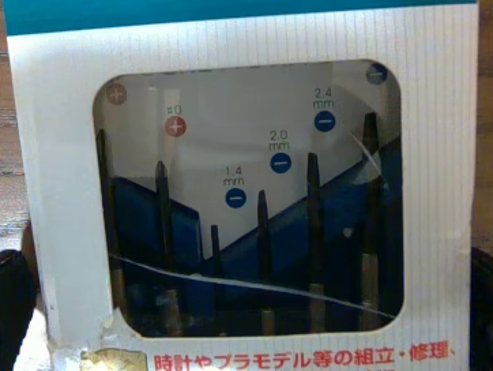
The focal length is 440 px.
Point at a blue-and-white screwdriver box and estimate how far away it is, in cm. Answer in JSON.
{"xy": [245, 93], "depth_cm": 7.6}
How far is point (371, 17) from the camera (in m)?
0.067
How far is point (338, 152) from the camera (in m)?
0.076
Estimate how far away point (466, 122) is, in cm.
6.9
